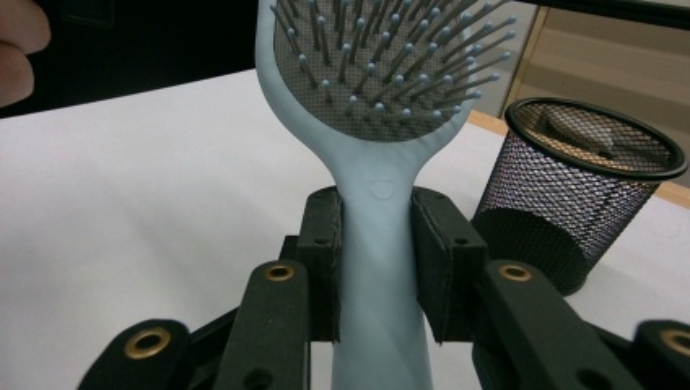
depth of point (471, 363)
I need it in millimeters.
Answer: 185mm
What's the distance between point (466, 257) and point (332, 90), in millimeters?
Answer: 52mm
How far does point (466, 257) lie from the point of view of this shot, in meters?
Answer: 0.073m
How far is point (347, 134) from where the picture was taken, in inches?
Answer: 3.6in
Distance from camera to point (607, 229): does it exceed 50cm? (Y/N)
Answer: N
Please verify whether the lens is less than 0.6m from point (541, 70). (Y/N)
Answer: N
